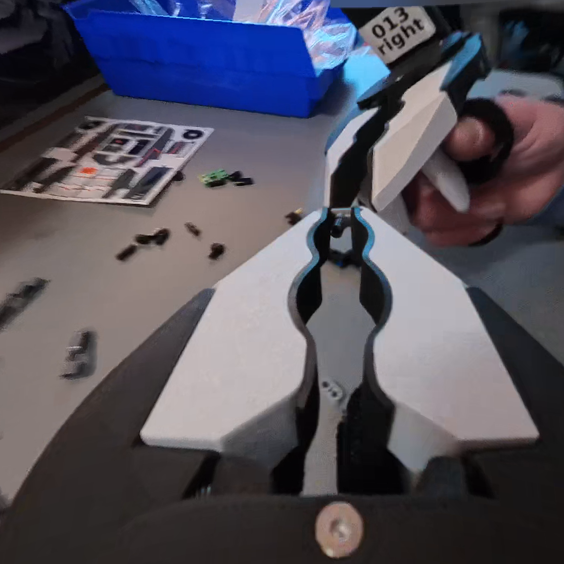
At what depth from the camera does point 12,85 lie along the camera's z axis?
0.498 m

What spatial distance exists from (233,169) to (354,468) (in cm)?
30.1

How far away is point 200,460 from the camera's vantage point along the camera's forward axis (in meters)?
0.065

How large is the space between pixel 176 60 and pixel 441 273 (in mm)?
469

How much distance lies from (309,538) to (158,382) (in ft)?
0.129

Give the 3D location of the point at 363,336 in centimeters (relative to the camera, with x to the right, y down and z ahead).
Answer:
(5.5, 3.5, 26.2)

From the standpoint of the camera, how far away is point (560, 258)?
28.2cm

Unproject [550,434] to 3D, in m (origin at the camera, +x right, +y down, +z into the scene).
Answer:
(0.043, 0.024, 0.060)

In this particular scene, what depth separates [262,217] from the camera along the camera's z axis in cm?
35.2

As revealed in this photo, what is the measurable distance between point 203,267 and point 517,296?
23.6cm

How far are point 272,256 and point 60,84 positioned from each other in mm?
579

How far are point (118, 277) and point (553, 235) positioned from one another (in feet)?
1.144

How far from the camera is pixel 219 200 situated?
37.5 centimetres

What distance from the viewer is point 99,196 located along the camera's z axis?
0.392m

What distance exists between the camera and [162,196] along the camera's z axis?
0.387 meters

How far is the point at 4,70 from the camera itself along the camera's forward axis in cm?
48.5

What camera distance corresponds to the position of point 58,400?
263 mm

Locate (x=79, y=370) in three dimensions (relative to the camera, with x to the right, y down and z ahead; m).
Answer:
(-0.120, 0.052, 0.270)
